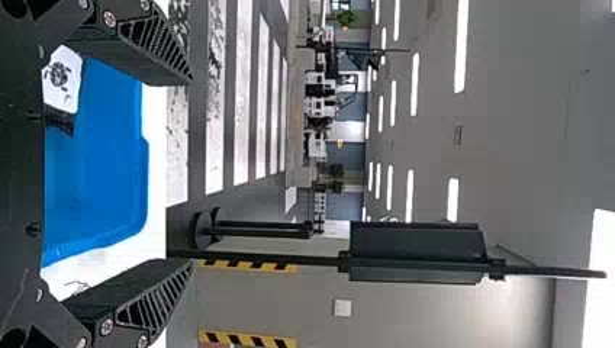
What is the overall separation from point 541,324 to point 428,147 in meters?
3.565

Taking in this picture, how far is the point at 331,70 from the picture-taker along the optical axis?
382.82 inches

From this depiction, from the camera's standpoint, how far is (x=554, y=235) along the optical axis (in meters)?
2.299

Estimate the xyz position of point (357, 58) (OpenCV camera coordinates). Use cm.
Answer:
(113.3, -261.1, 715.5)

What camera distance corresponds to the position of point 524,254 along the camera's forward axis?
2.654 metres

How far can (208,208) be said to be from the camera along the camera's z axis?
2685mm

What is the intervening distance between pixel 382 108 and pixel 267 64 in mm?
6116

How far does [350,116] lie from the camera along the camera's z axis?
13113mm

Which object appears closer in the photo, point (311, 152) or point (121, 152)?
point (121, 152)

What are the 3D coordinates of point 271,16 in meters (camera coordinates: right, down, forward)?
(-0.551, -2.401, 4.795)

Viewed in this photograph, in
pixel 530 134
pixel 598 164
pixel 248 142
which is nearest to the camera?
pixel 598 164

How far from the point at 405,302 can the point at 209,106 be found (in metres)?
2.211

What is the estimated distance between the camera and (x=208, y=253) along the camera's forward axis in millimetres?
1703

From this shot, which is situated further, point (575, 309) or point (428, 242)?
point (575, 309)

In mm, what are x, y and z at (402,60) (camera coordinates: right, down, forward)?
(2374, -2835, 7855)

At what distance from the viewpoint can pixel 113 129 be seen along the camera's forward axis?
0.386m

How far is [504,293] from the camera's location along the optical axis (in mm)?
2304

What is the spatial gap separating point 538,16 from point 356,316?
114.66 inches

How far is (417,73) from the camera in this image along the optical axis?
21.074 feet

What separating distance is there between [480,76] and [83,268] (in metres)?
4.182

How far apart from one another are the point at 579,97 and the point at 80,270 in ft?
9.301

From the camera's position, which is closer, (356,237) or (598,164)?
(356,237)

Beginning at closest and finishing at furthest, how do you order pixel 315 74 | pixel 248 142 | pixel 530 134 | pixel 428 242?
pixel 428 242, pixel 530 134, pixel 248 142, pixel 315 74
